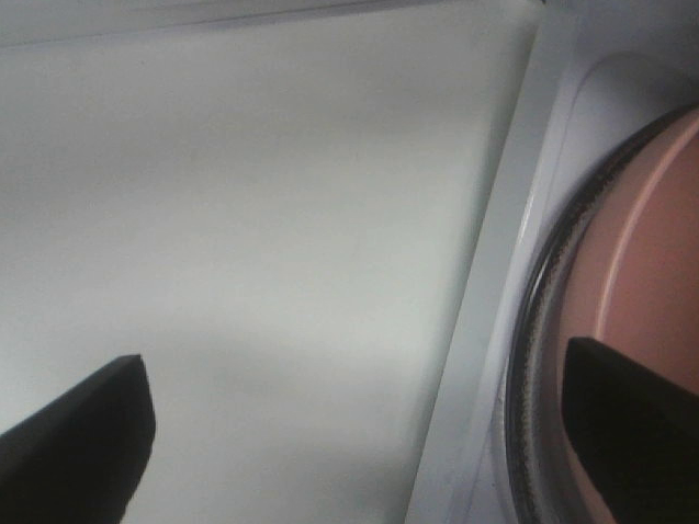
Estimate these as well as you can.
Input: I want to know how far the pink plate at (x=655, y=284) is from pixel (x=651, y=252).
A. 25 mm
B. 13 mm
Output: B
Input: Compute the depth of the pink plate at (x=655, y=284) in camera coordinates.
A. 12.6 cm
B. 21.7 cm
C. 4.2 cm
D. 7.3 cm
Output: B
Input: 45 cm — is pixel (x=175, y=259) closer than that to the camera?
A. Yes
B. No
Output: A
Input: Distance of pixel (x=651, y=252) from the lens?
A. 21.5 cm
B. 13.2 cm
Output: A
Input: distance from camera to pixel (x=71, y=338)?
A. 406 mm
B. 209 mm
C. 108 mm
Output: B
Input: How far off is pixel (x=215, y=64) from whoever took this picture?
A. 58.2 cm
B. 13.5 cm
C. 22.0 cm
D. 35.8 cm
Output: C
